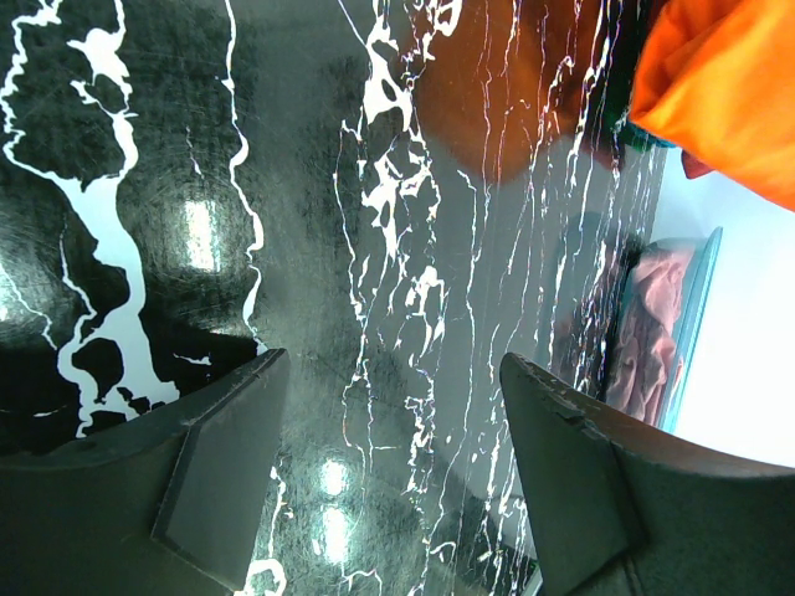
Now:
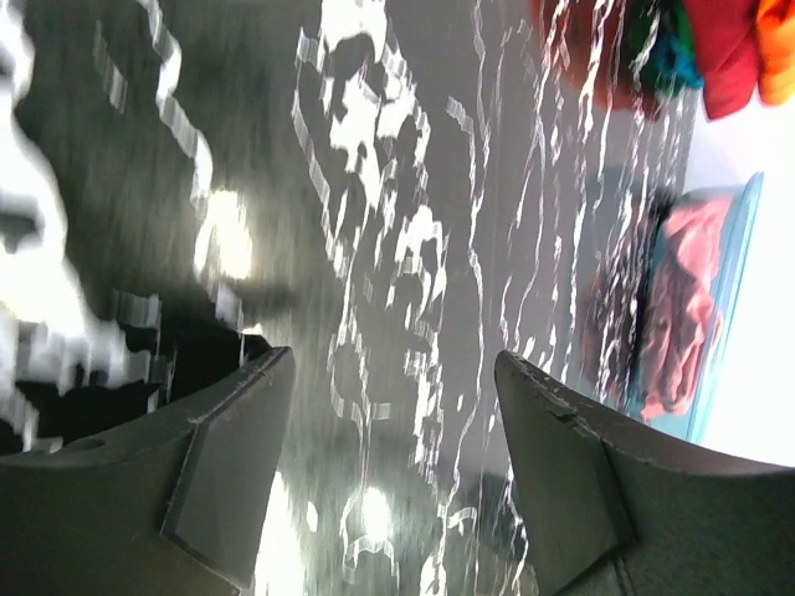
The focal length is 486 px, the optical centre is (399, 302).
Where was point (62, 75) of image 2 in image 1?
[162, 149]
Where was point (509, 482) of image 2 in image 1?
[486, 512]
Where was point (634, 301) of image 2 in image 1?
[603, 341]
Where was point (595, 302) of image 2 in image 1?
[570, 341]
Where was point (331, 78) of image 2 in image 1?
[367, 146]
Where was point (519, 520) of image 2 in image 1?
[493, 550]
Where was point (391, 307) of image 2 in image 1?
[399, 348]
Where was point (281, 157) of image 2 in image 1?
[322, 215]
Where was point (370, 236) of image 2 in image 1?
[387, 283]
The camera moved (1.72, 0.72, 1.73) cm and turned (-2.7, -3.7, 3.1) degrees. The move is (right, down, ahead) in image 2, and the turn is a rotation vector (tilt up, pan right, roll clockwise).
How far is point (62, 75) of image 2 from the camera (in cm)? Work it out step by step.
In image 1: (162, 149)
Lens distortion: small
Without the rotation = (162, 149) rotated by (2.7, 3.7, -3.1) degrees = (188, 140)
Shift in x = 188 - 62 = 126 px
Pixels from centre = 188 - 399 = -211 px
Depth = (focal length * move right - pixels from centre * move ahead) / shift = (486 * 1.72 - (-211) * 1.73) / 126 = (835.92 - (-365.03)) / 126 = 1200.95 / 126 = 9.5 cm
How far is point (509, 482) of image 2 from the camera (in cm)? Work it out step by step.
In image 1: (486, 512)
Lens distortion: small
Without the rotation = (486, 512) rotated by (2.7, 3.7, -3.1) degrees = (527, 482)
Shift in x = 527 - 509 = 18 px
Pixels from centre = 527 - 399 = 128 px
Depth = (focal length * move right - pixels from centre * move ahead) / shift = (486 * 1.72 - 128 * 1.73) / 18 = (835.92 - 221.44) / 18 = 614.48 / 18 = 34.1 cm
